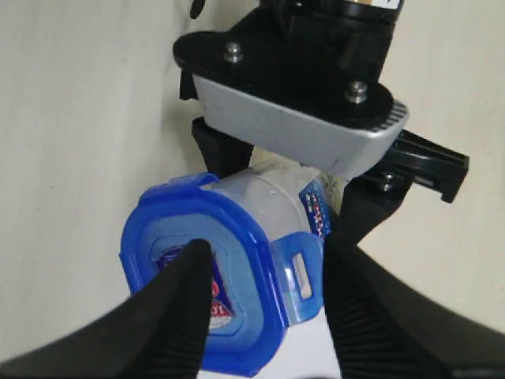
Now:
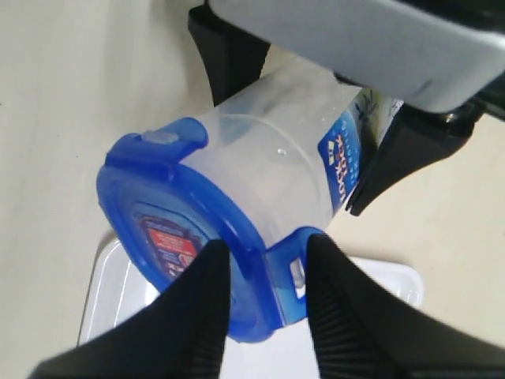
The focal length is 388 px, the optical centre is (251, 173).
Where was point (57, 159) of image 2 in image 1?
[90, 220]
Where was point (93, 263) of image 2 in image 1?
hidden
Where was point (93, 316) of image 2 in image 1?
hidden
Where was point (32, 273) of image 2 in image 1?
[65, 320]
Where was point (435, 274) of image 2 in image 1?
hidden
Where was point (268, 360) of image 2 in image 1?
out of view
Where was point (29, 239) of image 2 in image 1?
[64, 289]
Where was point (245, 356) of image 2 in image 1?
out of view
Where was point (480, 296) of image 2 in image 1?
hidden
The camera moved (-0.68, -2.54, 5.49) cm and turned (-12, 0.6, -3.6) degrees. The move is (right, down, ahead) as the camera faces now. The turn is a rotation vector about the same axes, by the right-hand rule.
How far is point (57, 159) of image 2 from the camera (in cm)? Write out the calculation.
Match in image 1: (90, 220)
Lens distortion: small
With the camera's turn undone = (90, 220) rotated by (12, -0.6, 3.6) degrees = (85, 128)
Parallax in y = 128 - 159 = -31 px
Pixels from centre = 128 - 173 = -45 px
Depth = (focal length * move down - pixels from centre * move ahead) / parallax = (388 * (-2.54) - (-45) * 5.49) / (-31) = (-985.52 - (-247.05)) / (-31) = -738.47 / (-31) = 23.8 cm
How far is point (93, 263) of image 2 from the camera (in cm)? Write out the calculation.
Match in image 1: hidden, so can't triangulate
Estimated depth ~ 25.6 cm
